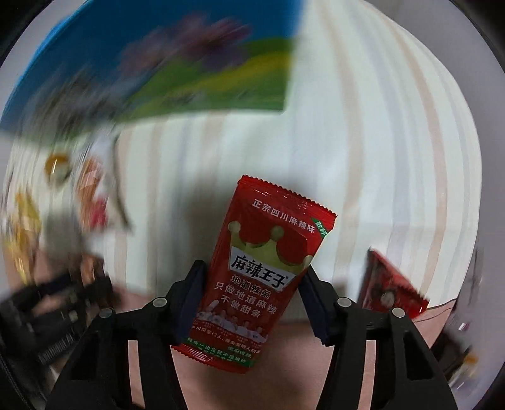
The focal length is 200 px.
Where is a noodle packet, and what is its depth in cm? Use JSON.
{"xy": [272, 234], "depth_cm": 9.0}
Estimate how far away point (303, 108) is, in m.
0.11
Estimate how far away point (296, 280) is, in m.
0.09
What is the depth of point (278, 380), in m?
0.13
